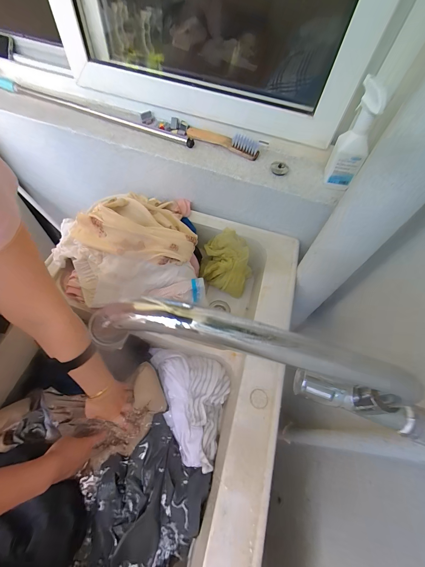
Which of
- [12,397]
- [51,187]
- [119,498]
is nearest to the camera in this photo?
[119,498]

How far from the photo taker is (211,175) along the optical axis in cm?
61.3

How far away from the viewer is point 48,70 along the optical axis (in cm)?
68.1

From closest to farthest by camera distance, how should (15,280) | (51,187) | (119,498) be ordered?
(15,280) → (119,498) → (51,187)

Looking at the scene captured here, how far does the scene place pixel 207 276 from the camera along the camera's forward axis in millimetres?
673

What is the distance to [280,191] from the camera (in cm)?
58.5

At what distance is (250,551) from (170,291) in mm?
458

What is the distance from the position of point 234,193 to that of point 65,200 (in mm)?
673

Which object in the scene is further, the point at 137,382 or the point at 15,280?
the point at 137,382

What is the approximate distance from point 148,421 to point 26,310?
36.5 centimetres

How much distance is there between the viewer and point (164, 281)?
0.560 meters

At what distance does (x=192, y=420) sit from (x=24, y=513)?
0.300m

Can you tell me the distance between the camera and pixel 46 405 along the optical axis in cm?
51.5

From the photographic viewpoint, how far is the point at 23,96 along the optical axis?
2.268 feet

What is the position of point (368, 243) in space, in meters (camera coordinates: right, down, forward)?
(0.294, -0.076, 0.451)

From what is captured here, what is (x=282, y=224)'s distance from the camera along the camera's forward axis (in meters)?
0.663

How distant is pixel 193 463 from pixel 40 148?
3.173 feet

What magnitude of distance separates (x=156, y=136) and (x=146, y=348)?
568mm

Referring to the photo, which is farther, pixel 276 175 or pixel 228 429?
pixel 276 175

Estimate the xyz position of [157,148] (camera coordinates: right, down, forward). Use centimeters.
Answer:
(-14.6, -35.9, 63.7)

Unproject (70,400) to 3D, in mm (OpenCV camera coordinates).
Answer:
(-312, 257, 525)

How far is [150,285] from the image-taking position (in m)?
0.550

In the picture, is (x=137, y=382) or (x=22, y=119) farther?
(x=22, y=119)
